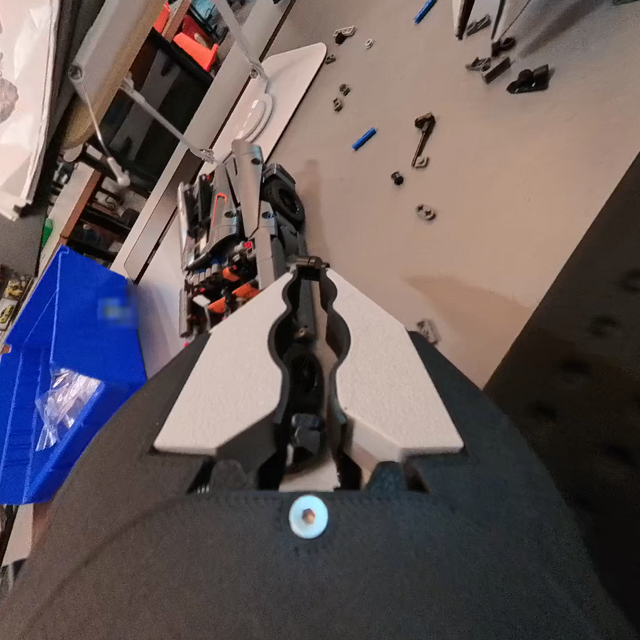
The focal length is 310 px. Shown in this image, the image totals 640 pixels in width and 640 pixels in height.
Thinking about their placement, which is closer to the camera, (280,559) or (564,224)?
(280,559)

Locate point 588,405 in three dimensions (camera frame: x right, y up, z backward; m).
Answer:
(0.104, -0.033, -0.124)

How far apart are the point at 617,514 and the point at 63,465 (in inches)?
19.35

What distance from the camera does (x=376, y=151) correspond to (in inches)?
10.13

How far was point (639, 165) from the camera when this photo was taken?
136mm

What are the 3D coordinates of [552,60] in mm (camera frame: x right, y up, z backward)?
(146, 164, -189)

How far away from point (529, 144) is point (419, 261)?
93mm

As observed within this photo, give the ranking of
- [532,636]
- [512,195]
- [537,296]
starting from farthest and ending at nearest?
[512,195] > [537,296] > [532,636]

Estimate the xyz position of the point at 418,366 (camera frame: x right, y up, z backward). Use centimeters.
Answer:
(2.6, -1.2, -8.4)

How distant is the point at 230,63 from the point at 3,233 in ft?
1.604

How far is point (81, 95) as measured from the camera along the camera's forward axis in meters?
0.263

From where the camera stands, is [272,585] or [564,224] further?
[564,224]

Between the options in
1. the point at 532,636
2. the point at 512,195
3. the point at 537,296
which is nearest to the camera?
the point at 532,636

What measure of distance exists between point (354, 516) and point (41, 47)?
0.390m

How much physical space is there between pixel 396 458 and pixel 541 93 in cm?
24.3

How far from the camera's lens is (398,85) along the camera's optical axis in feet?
0.867

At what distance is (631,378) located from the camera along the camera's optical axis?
11.9 centimetres

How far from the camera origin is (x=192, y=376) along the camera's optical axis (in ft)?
0.260

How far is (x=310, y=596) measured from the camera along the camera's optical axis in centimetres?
4.3

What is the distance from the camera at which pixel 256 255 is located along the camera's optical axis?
230 mm

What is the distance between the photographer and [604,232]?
0.448 feet

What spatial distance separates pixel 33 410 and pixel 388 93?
2.038ft

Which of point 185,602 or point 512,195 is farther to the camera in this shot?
point 512,195
